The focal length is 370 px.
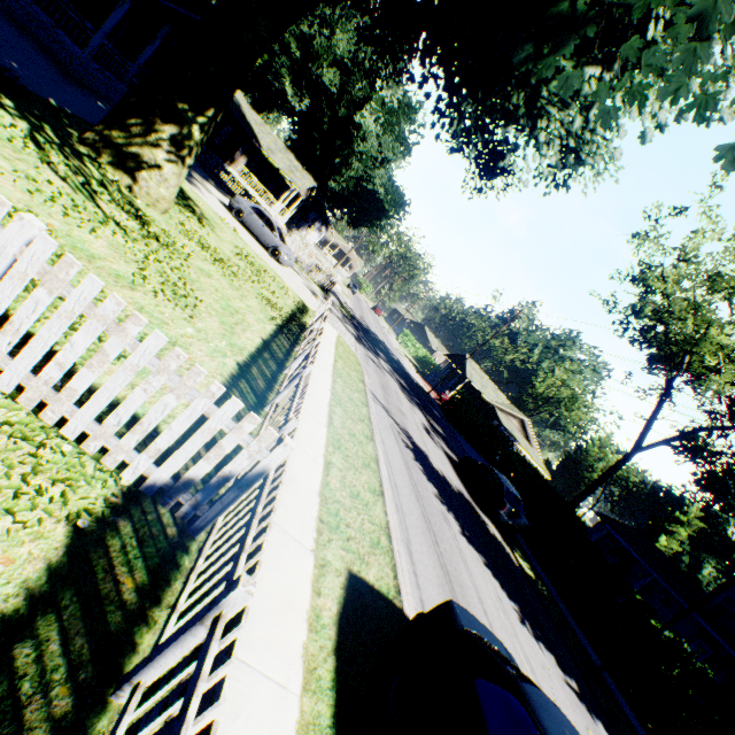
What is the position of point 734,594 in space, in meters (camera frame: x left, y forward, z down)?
(-27.30, 27.34, 16.88)

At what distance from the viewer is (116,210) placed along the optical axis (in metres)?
8.70

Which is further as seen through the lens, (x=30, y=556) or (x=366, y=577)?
(x=366, y=577)

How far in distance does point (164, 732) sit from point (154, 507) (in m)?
2.28

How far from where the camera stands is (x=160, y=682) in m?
2.33

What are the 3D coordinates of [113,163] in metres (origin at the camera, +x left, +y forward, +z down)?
(7.12, 10.28, -5.70)

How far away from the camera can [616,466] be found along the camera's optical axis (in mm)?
22797

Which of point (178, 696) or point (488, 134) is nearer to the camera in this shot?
point (178, 696)

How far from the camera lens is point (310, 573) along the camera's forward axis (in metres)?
4.79

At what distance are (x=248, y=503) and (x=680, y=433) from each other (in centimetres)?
2577

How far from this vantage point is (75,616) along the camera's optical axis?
2670 millimetres

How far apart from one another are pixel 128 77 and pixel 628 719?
30897 mm

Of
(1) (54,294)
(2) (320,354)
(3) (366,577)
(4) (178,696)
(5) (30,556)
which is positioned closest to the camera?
(4) (178,696)

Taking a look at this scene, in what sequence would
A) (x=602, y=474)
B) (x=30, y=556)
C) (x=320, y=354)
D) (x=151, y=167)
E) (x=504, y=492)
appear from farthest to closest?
(x=602, y=474) > (x=504, y=492) > (x=320, y=354) > (x=151, y=167) > (x=30, y=556)

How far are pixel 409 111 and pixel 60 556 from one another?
4853 centimetres

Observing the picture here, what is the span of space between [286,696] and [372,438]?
8040 millimetres

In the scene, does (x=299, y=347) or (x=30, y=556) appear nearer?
(x=30, y=556)

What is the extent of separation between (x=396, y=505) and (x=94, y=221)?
9045mm

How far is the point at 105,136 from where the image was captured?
33.9ft

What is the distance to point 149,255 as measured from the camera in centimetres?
799

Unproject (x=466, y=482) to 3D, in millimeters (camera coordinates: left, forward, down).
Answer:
(-5178, 19156, 6016)

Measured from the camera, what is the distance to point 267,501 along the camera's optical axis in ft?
11.4

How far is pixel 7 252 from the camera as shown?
9.97ft
